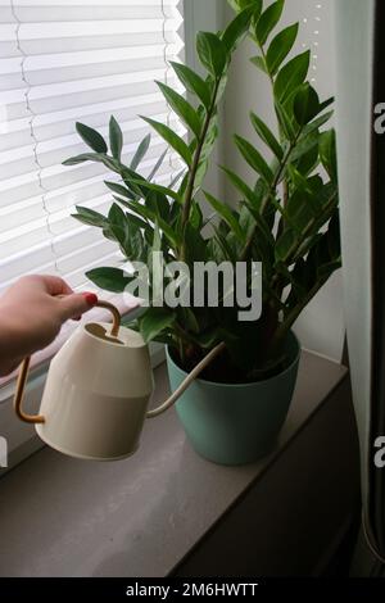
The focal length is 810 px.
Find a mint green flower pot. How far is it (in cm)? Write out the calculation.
Location: (235, 412)
Edge pixels: (185, 430), (293, 391)
Span in pixels = √((293 − 185)² + (430 − 391)²) = 115 px
Real span ≈ 15.8 cm
Distance from the camera = focal length × real span ÷ span in pixels = 810 × 15.8 ÷ 115 = 111.3 cm
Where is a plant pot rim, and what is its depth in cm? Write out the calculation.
Location: (247, 384)
Edge pixels: (179, 370), (298, 361)
Span in pixels = √((298 − 179)² + (370 − 361)²) = 119 px
Real span ≈ 15.9 cm
Distance from the camera = focal length × real span ÷ span in pixels = 810 × 15.9 ÷ 119 = 108.2 cm
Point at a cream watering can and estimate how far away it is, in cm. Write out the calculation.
Location: (99, 391)
Edge pixels: (42, 438), (222, 345)
Span in pixels = √((222 − 42)² + (438 − 345)²) = 203 px
Real span ≈ 23.5 cm
Distance from the camera = focal length × real span ÷ span in pixels = 810 × 23.5 ÷ 203 = 93.8 cm
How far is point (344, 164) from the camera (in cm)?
91.8
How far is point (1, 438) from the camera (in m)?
1.17
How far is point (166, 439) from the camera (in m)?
1.29
